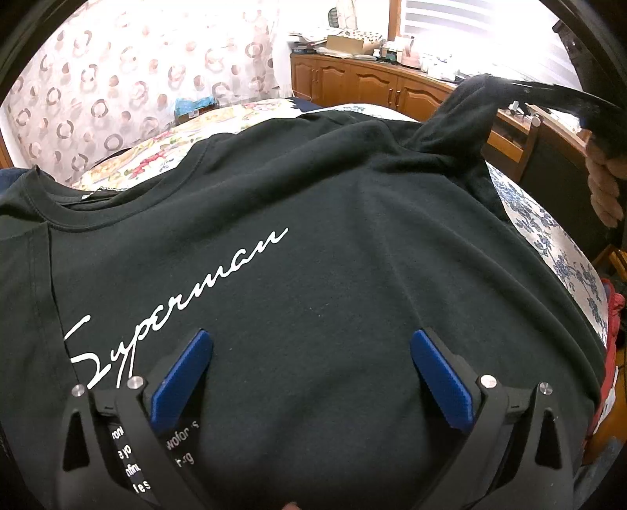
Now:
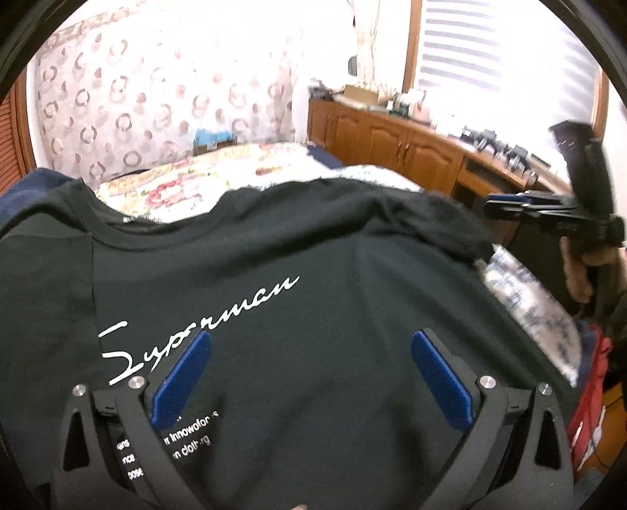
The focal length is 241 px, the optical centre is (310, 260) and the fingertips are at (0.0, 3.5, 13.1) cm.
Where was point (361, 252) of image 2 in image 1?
[365, 191]
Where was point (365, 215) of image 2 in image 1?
[365, 146]
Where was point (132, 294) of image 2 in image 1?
[93, 281]
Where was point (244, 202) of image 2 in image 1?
[217, 149]
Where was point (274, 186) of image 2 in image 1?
[251, 127]
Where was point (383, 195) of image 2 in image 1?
[384, 123]
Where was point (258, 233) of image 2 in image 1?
[233, 181]
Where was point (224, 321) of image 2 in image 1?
[196, 297]
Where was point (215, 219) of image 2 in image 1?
[184, 174]
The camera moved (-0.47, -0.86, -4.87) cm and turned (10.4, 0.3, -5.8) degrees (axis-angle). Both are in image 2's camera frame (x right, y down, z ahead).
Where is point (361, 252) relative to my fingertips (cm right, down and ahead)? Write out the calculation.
Same point in image 1: (365, 191)
Lens distortion: too large to triangulate
Estimated depth ≈ 23.6 cm
Right of the camera = (x − centre x) × depth ÷ focal length = (361 − 310) × 23.6 ÷ 241 = 5.0 cm
Down from the camera = (y − centre y) × depth ÷ focal length = (252 − 260) × 23.6 ÷ 241 = -0.8 cm
From the fingertips = (right, down, depth) − fingertips = (5.0, -0.8, 23.6) − (0.0, 3.5, 13.1) = (5.0, -4.3, 10.5) cm
Between the fingers? no
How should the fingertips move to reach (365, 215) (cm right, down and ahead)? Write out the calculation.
Same point in image 1: (365, 146)
Lens distortion: too large to triangulate
Estimated depth ≈ 26.5 cm
Right of the camera ≈ 6.2 cm
Down from the camera ≈ -5.1 cm
From the fingertips = (right, down, depth) − fingertips = (6.2, -5.1, 26.5) − (0.0, 3.5, 13.1) = (6.2, -8.6, 13.4) cm
Between the fingers? no
